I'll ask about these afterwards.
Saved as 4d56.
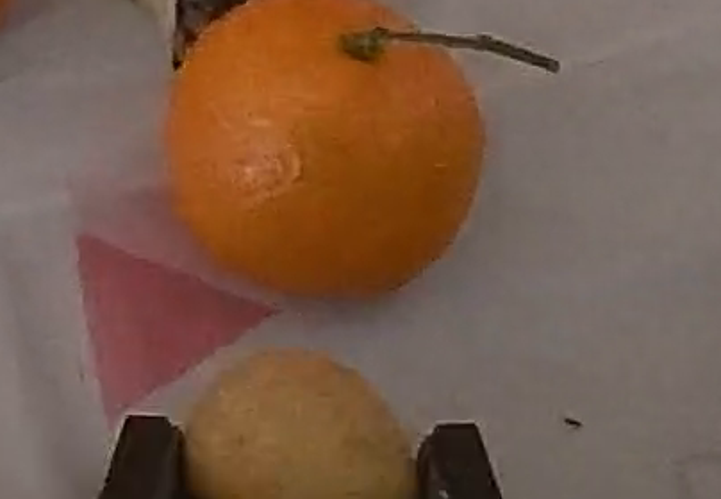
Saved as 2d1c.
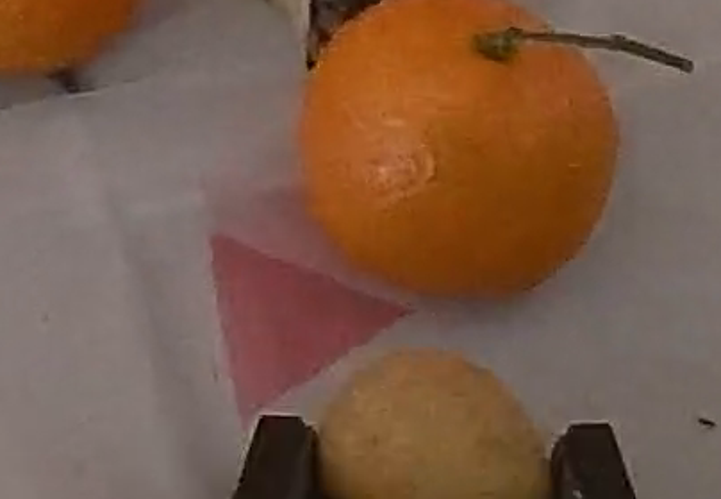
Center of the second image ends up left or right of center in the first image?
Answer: Left.
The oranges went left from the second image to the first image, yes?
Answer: Yes.
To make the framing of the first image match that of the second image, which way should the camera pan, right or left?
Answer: Left.
